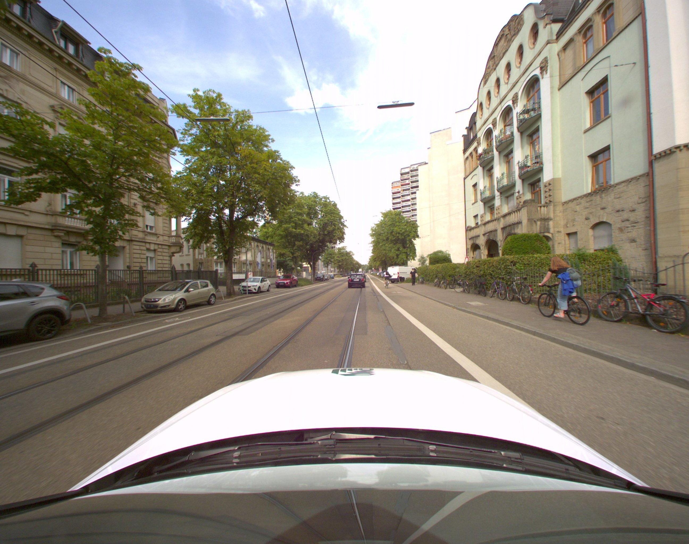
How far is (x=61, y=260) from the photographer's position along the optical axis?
1681 cm

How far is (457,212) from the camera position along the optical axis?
36793 mm

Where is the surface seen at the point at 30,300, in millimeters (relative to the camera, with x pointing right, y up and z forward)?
(-8504, -786, 6875)

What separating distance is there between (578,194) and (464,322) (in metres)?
13.2

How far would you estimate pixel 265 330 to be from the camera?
708 cm

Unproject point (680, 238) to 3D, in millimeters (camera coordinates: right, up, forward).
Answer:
(12640, 1202, 9844)

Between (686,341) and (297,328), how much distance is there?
26.2 feet

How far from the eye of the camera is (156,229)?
80.2 feet

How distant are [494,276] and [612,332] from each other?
733cm

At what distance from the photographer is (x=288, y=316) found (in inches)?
368

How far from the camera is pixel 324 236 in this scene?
4405cm

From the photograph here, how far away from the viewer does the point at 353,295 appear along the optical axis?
1704cm

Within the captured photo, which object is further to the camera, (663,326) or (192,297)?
(192,297)

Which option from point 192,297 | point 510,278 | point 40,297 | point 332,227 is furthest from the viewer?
point 332,227

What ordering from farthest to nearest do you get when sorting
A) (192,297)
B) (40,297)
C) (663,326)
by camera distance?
(192,297)
(40,297)
(663,326)

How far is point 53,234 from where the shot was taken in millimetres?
16391

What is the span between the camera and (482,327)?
685cm

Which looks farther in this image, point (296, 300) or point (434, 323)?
point (296, 300)

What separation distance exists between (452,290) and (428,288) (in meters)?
3.57

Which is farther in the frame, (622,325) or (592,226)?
(592,226)

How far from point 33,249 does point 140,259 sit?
7198mm

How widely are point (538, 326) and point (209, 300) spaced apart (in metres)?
15.0

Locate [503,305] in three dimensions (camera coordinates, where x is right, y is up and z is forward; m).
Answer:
(5.86, -1.33, 9.81)
